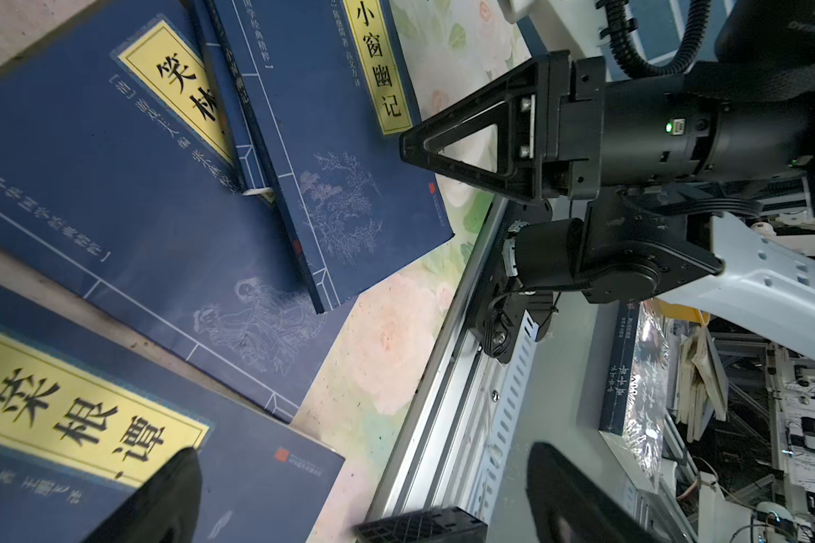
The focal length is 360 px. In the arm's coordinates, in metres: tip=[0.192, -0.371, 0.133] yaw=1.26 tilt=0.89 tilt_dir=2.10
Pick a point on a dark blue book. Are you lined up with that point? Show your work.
Dark blue book: at (24, 430)
Spot straight below the gripper: (218, 394)
Offset right in the picture ≈ -0.067 m
Offset up in the picture ≈ -0.004 m
Picture right, in the arm's axes = (cos(yaw), sin(yaw)) = (cos(1.26), sin(1.26)) = (0.306, 0.952)
Picture up, in the arm's axes = (-sin(yaw), cos(yaw)) = (-0.952, 0.306)
Move = offset right × picture right + offset up × picture up = -0.067 × (0.306, 0.952) + (-0.004) × (-0.952, 0.306) = (-0.017, -0.065) m
Goal = tip + move = (0.192, -0.371) + (-0.017, -0.065) = (0.175, -0.436) m
Length of the move = √((-0.017)² + (-0.065)²) = 0.067 m
Lined up (within 0.02 m)? 0.067 ≥ 0.02, so no
